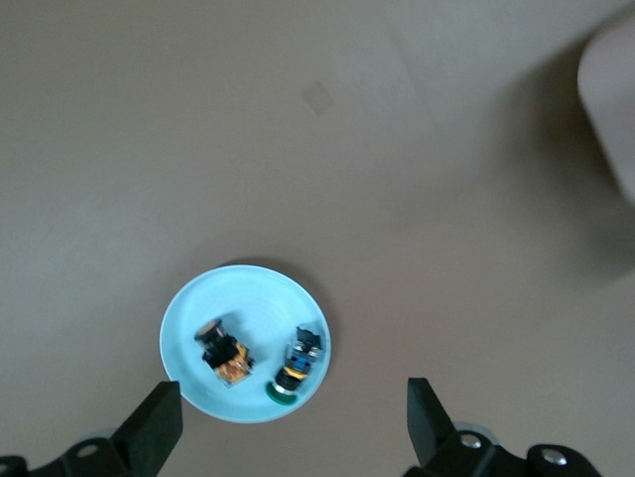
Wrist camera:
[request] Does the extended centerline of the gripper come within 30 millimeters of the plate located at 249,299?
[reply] no
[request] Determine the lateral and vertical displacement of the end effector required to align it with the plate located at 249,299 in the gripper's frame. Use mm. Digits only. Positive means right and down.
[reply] -69, 23
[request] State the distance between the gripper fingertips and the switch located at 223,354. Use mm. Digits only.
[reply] 268
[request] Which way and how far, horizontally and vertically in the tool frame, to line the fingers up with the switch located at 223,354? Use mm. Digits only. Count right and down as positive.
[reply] -94, 78
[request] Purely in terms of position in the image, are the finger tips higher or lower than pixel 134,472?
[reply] higher
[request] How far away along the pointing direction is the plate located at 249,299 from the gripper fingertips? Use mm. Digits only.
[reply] 260
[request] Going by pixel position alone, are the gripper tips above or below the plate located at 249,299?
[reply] below
